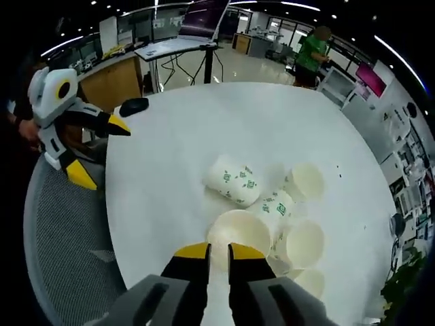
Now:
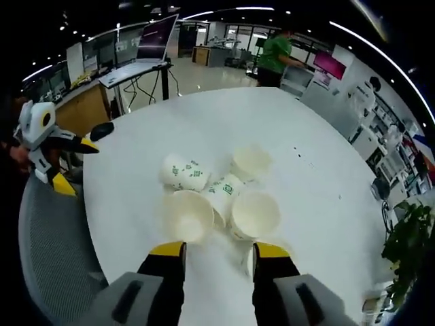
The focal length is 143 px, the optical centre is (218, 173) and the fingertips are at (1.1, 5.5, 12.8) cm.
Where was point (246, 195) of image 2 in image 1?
[301, 223]
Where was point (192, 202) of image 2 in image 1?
[254, 228]
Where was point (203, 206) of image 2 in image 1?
[263, 233]
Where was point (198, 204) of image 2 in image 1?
[259, 231]
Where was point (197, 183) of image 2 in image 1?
[249, 196]
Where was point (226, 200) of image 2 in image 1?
[278, 221]
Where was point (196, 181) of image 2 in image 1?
[248, 193]
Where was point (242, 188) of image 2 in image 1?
[293, 208]
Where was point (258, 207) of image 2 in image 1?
[309, 236]
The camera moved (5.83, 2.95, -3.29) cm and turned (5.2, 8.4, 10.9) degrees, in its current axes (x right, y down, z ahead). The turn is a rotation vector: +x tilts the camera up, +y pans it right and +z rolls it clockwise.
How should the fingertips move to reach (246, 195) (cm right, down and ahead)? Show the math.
Match in image 1: (301, 223)
Lens distortion: too large to triangulate
Estimated depth ≈ 19.8 cm
Right of the camera = (x - centre x) × depth / focal length = (246 - 218) × 19.8 / 143 = 3.9 cm
Down from the camera = (y - centre y) × depth / focal length = (195 - 173) × 19.8 / 143 = 3.0 cm
From the fingertips = (right, down, depth) - fingertips = (3.9, 3.0, 19.8) - (1.1, 5.5, 12.8) = (2.8, -2.5, 7.0) cm
Between the fingers? no
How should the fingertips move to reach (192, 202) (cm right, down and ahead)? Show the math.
Match in image 1: (254, 228)
Lens distortion: small
With the camera's turn undone = (254, 228) rotated by (-5.2, -8.4, -10.9) degrees = (244, 235)
Disparity in x = 244 - 192 = 52 px
Pixels from centre = 244 - 218 = 26 px
Depth = (focal length × move right - pixels from centre × move ahead) / disparity = (143 × 5.83 - 26 × (-3.29)) / 52 = (833.69 - (-85.54)) / 52 = 919.23 / 52 = 17.7 cm
Right of the camera ≈ -3.3 cm
Down from the camera ≈ 3.8 cm
From the fingertips = (right, down, depth) - fingertips = (-3.3, 3.8, 17.7) - (1.1, 5.5, 12.8) = (-4.4, -1.7, 4.9) cm
Between the fingers? no
